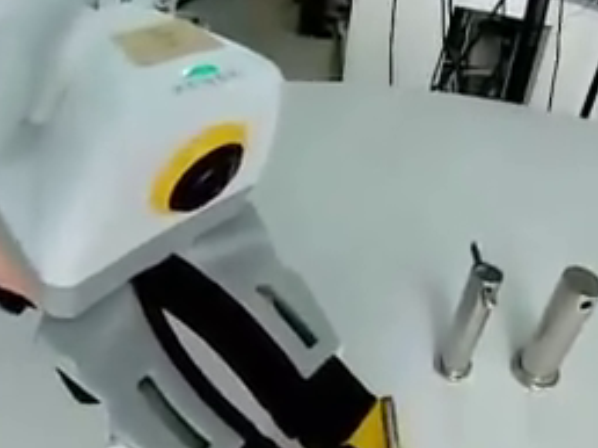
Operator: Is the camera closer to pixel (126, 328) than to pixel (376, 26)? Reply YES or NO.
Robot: YES
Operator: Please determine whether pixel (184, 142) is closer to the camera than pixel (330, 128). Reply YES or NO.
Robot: YES
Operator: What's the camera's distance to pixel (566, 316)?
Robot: 183 mm
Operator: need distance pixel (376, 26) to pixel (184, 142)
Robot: 2022 mm
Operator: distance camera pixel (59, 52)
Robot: 96 mm
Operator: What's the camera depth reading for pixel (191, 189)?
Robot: 112 mm
